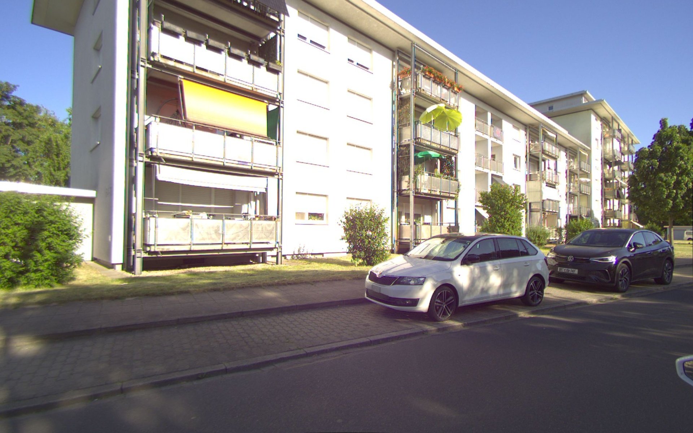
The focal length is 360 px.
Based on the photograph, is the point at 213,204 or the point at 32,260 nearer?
the point at 32,260

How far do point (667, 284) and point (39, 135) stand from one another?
42448 millimetres

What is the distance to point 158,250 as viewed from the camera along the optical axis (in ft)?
35.8

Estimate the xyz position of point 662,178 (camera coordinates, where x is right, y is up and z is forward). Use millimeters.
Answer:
(22014, 2716, 24942)

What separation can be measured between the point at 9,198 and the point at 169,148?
167 inches

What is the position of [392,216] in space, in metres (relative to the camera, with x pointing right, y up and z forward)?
(2.57, 0.16, 21.21)

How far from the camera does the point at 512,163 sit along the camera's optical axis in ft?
117

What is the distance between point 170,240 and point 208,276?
279 centimetres

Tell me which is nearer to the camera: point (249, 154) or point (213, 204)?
point (249, 154)

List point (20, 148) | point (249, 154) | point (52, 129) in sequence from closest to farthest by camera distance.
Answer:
point (249, 154)
point (20, 148)
point (52, 129)

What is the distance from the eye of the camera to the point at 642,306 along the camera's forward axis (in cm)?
718

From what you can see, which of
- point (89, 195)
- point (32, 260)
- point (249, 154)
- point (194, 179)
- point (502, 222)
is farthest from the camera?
point (502, 222)

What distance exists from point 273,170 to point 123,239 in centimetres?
541

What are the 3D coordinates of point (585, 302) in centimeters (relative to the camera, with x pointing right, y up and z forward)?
(521, -178, 783)

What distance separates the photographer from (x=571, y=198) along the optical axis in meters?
48.9

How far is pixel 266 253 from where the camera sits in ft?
50.5

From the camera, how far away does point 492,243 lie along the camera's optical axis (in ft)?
22.7

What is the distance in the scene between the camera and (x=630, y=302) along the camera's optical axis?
7.66 meters

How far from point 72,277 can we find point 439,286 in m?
8.81

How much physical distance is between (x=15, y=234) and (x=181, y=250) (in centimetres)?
443

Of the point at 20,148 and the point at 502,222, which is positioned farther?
the point at 20,148

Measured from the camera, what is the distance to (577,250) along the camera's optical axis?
9.51 meters

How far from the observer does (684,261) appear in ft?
53.1
